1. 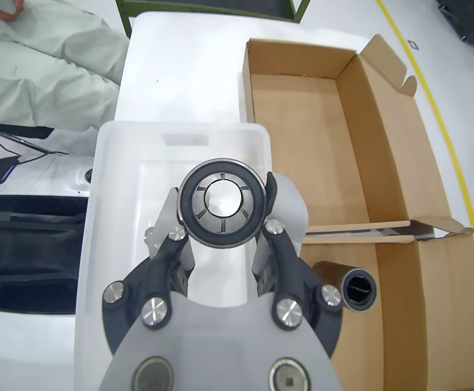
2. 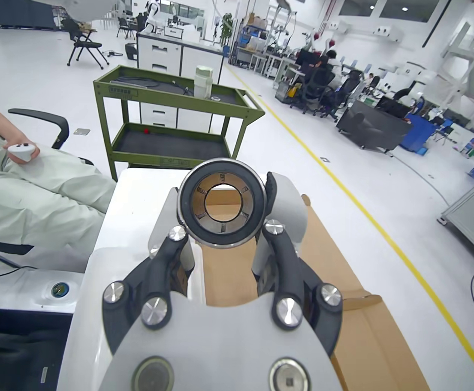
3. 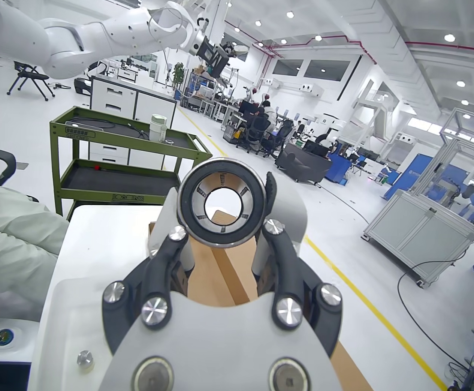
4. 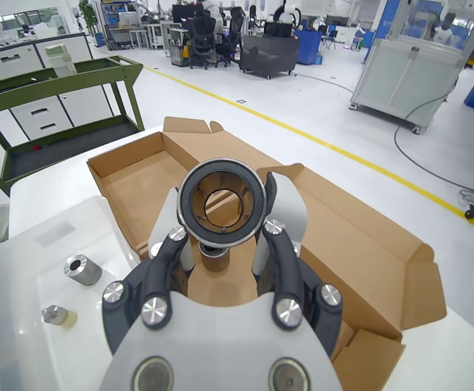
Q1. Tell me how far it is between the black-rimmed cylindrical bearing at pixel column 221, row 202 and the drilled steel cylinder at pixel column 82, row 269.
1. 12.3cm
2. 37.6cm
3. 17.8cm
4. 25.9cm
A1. 4. 25.9cm

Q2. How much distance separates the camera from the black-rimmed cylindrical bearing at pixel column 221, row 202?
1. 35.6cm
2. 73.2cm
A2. 1. 35.6cm

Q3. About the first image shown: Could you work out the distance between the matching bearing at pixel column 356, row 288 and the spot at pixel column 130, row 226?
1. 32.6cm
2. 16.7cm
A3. 1. 32.6cm

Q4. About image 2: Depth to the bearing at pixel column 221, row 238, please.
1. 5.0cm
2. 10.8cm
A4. 2. 10.8cm

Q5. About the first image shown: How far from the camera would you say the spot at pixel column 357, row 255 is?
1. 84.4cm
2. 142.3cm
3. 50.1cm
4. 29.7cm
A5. 4. 29.7cm

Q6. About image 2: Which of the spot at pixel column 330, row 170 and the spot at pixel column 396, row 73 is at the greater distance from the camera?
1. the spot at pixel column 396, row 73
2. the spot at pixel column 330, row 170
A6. 1. the spot at pixel column 396, row 73

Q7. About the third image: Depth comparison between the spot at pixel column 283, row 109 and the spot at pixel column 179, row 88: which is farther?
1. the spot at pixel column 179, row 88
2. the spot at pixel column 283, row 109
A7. 2. the spot at pixel column 283, row 109

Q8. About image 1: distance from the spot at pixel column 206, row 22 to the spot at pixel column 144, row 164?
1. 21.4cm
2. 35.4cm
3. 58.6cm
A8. 2. 35.4cm

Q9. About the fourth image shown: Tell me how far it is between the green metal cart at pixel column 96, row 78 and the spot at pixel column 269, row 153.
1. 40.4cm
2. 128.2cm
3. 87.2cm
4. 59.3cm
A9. 2. 128.2cm

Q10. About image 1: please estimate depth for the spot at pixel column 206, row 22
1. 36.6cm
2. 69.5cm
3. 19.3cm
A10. 1. 36.6cm

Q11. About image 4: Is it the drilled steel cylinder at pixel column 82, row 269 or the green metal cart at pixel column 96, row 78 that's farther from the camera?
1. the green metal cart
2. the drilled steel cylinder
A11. 1. the green metal cart

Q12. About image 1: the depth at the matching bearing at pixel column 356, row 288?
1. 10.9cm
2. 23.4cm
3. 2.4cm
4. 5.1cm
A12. 2. 23.4cm

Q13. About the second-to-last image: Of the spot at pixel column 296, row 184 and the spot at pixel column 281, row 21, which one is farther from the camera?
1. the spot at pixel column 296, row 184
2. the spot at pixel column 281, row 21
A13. 2. the spot at pixel column 281, row 21

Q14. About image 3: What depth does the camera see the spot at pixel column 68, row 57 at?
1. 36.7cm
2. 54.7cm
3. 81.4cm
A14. 1. 36.7cm

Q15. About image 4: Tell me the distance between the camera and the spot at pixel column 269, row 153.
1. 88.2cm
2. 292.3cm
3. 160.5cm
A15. 3. 160.5cm

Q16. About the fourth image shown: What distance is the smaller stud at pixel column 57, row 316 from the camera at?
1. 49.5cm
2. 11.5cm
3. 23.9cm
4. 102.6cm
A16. 3. 23.9cm

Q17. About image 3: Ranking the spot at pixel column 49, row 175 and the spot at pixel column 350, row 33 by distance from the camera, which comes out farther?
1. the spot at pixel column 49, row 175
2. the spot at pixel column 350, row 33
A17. 2. the spot at pixel column 350, row 33

